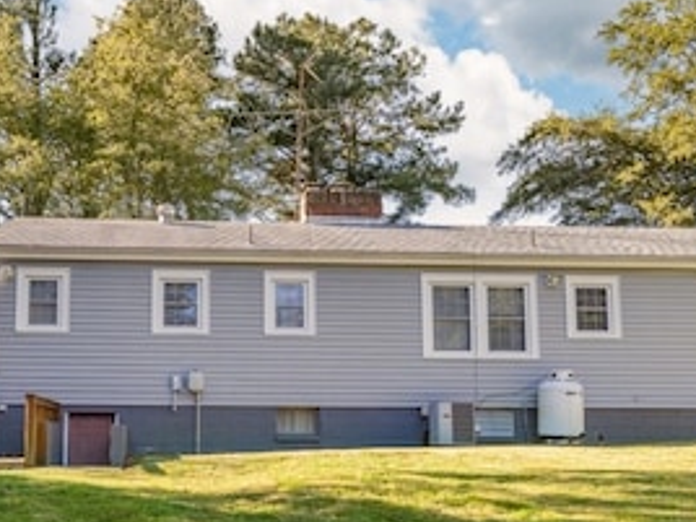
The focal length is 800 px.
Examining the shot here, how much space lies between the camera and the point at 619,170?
28554 millimetres

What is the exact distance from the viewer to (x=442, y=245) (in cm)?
1350

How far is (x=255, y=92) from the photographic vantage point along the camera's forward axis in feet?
94.1

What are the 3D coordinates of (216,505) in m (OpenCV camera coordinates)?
(-1.02, 1.90, 5.98)

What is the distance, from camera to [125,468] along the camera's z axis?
29.6 ft

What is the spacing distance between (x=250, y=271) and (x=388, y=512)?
7306 mm

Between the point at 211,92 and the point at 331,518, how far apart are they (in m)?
22.2

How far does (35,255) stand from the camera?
1155 centimetres

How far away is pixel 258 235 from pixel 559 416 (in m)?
5.47

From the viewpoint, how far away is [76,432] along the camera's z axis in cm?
1148

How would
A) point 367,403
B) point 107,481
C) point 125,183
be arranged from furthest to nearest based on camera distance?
point 125,183
point 367,403
point 107,481

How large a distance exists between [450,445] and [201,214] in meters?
13.9

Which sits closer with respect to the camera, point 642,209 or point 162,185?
point 162,185

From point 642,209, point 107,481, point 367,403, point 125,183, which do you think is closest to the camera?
point 107,481

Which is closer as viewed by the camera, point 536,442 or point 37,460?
point 37,460

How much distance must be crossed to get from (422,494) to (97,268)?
729cm

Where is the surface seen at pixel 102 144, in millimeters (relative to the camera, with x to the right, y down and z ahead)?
(-7057, -3346, 22330)

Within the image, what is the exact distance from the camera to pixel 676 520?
555 centimetres

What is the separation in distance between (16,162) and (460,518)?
733 inches

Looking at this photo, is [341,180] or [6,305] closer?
[6,305]

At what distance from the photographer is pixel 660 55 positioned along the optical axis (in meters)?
28.9

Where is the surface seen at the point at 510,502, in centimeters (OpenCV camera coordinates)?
(116, 181, 611)

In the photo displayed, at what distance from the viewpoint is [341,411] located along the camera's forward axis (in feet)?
41.3
